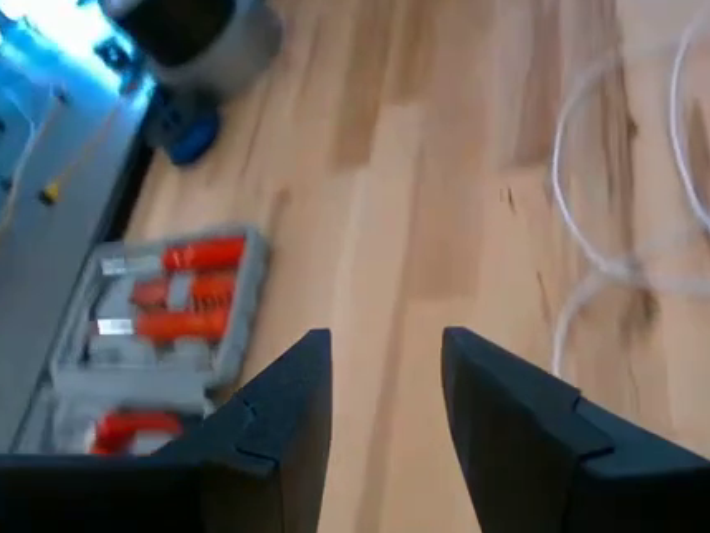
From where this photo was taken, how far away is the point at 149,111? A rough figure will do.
The depth is 57 cm.
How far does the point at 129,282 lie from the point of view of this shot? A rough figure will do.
It's about 45 cm away.
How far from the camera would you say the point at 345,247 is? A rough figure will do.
38 cm from the camera.
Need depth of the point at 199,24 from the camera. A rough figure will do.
The camera is 48 cm from the point at 199,24.
